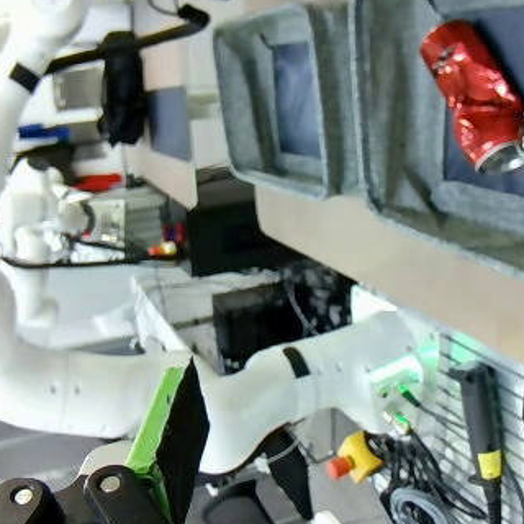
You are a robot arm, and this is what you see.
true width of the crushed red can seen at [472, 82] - 5cm
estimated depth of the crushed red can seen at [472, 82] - 46cm
